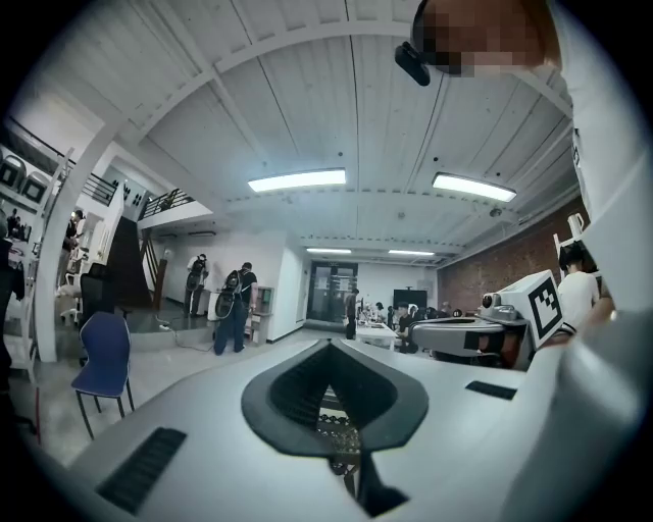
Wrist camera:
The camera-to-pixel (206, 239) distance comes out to 4.28m.
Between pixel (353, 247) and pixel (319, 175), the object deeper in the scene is pixel (353, 247).
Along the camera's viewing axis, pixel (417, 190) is 2.09m out.
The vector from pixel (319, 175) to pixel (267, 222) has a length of 2.61m.
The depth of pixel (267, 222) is 3.74m.
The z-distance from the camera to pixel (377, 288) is 5.27m.
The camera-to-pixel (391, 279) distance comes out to 5.26m.
